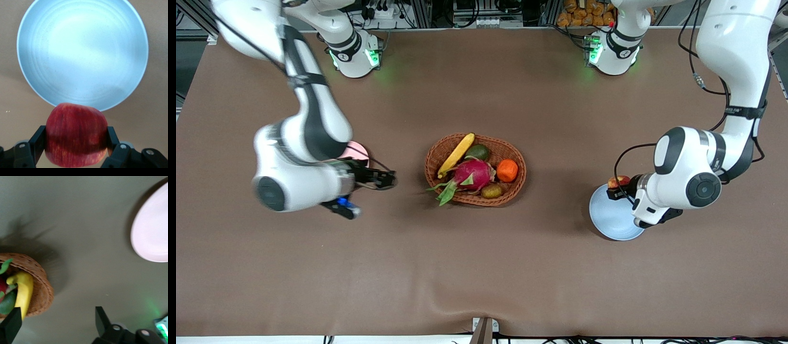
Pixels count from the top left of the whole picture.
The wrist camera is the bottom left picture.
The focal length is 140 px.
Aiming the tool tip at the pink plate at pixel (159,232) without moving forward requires 221 millimeters right and 107 millimeters up.
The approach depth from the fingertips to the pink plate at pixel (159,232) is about 151 millimeters.
